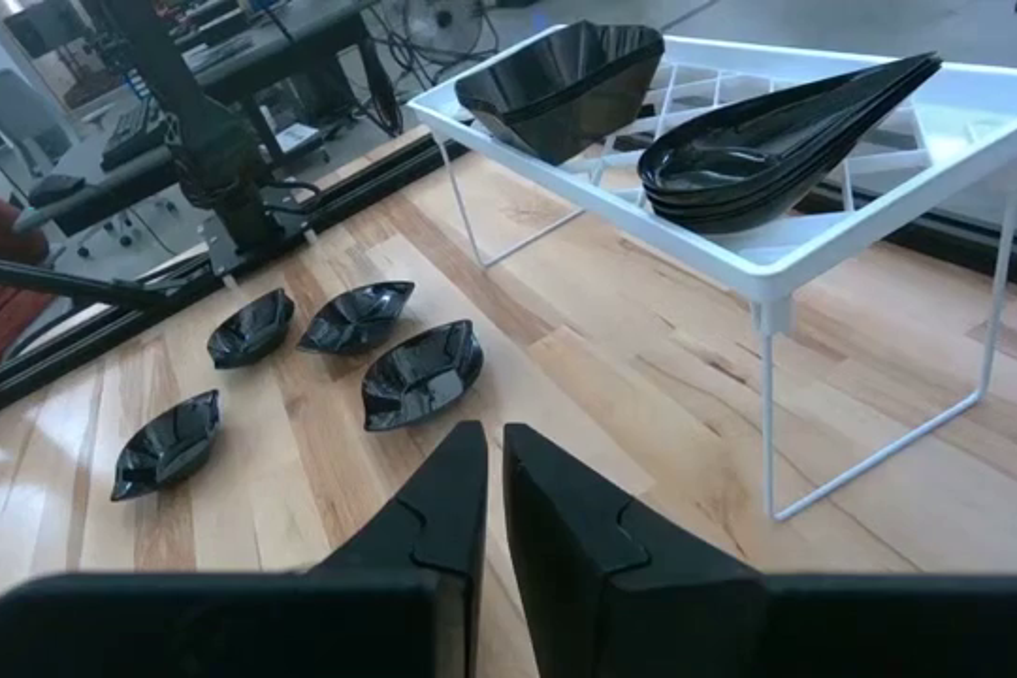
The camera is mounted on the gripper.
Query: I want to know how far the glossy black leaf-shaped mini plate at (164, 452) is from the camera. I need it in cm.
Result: 46.6 centimetres
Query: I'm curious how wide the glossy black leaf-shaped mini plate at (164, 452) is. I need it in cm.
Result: 9.0 centimetres
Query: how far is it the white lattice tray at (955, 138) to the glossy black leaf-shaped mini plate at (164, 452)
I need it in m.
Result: 0.494 metres
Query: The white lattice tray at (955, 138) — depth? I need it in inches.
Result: 8.6 inches
